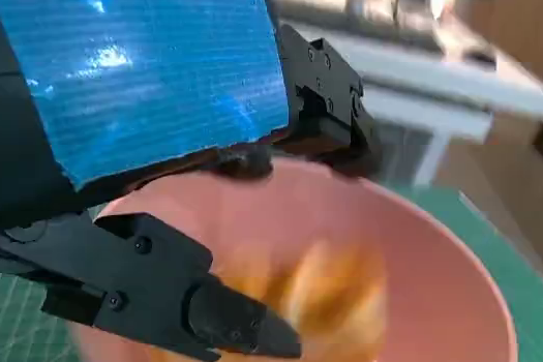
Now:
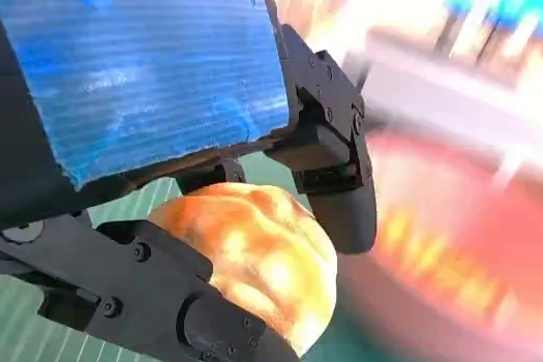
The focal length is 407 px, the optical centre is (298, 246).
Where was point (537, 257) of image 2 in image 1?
[427, 268]
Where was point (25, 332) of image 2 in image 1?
out of view
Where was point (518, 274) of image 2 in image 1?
[408, 293]
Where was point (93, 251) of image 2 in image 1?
on the gripper
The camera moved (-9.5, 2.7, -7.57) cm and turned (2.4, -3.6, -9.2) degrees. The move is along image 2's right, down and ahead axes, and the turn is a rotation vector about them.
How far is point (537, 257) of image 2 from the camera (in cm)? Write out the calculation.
Same point in image 1: (427, 268)
Lens distortion: small
Corrected for the turn = (427, 268) rotated by (-2.4, 3.6, 9.2) degrees = (450, 309)
Shift in x = 450 - 537 = -87 px
Pixels from centre = 450 - 298 = 152 px
Depth = (focal length * move right - pixels from centre * move ahead) / shift = (407 * (-9.5) - 152 * (-7.57)) / (-87) = (-3866.5 - (-1150.64)) / (-87) = -2715.86 / (-87) = 31.2 cm
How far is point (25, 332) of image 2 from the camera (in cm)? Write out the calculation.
Same point in image 1: out of view, so can't triangulate
Depth by eye: about 21.6 cm
